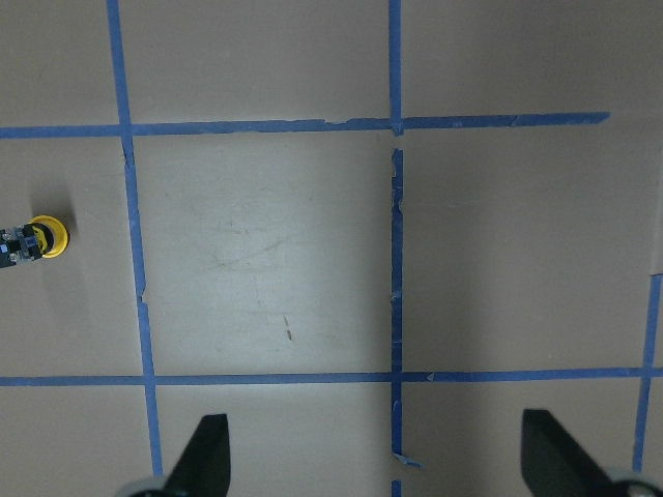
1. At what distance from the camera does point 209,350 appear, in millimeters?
The depth is 466 mm.
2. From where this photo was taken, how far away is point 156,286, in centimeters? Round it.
The camera is 45 cm from point 156,286.
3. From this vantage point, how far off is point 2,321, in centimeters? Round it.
The camera is 46 cm from point 2,321.
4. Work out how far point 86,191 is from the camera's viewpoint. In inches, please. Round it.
Depth: 17 in.
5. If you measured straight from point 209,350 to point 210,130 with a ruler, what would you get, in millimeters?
207 mm or so.
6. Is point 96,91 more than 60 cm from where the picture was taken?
no
